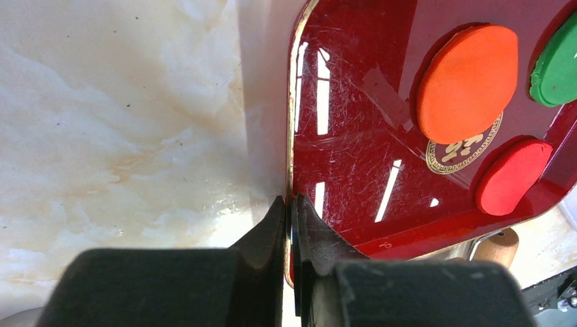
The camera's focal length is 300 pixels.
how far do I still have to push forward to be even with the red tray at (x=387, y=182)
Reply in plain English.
22 millimeters forward.

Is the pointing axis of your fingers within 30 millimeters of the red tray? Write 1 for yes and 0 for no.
0

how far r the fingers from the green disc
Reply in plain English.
Estimated at 163 millimeters.

